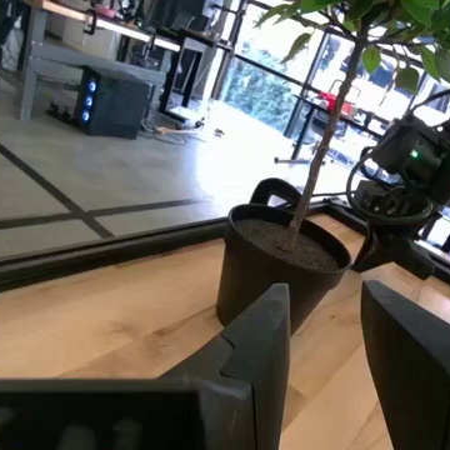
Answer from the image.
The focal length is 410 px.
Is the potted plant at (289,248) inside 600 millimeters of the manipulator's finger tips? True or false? True.
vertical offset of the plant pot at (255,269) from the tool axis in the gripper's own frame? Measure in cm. Down by 9.0 centimeters.
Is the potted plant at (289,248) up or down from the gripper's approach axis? Down.
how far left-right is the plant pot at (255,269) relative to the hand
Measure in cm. Left by 3.7 centimeters.
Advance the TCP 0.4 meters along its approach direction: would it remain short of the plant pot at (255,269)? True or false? False.
